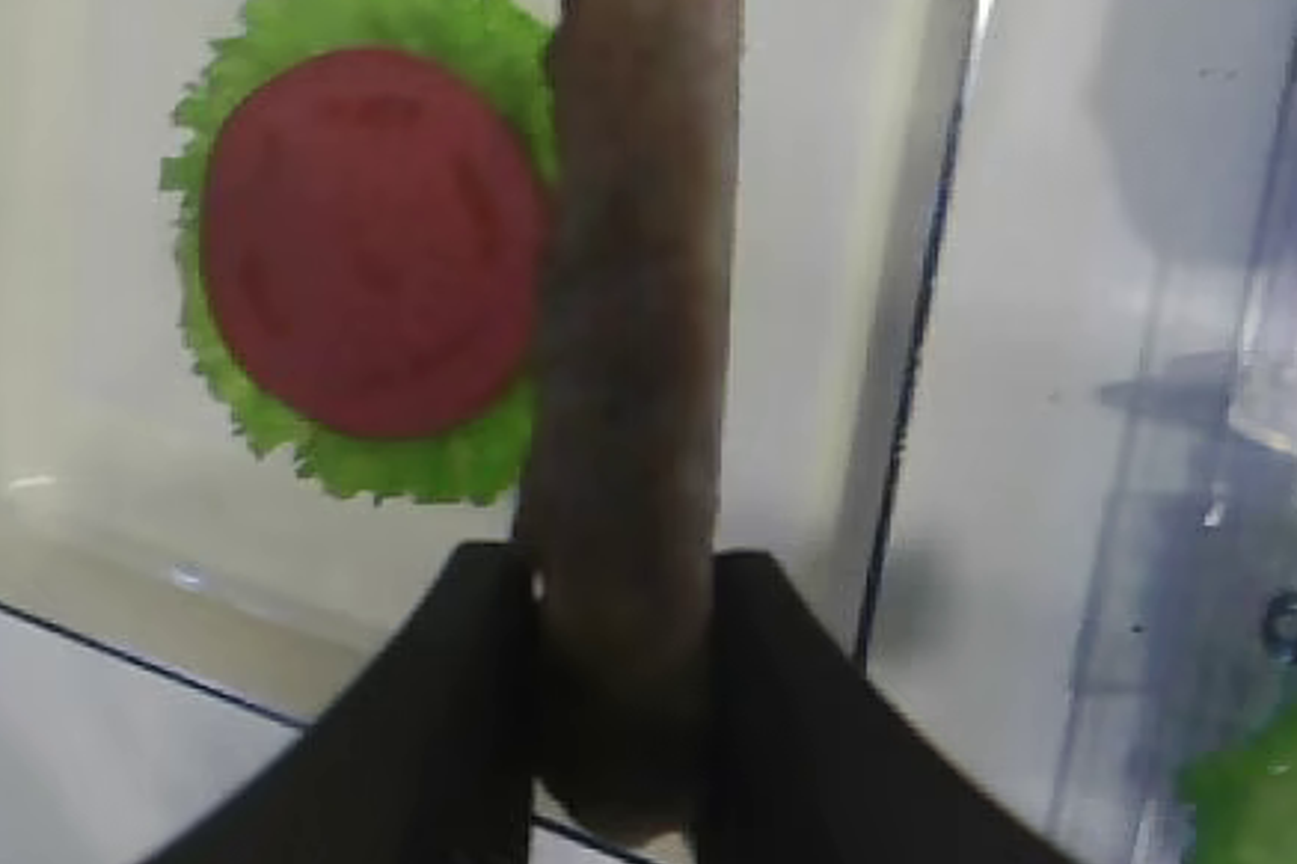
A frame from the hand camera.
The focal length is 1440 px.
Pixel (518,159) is 29 mm above the table.
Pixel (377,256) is 32 mm above the table.
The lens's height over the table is 278 mm.
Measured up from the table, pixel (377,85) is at 30 mm.
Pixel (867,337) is 0 mm above the table.
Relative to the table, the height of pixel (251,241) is 32 mm.
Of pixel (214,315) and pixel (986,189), pixel (214,315) is higher.
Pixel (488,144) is 30 mm above the table.
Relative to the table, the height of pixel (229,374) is 30 mm.
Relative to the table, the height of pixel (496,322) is 32 mm.
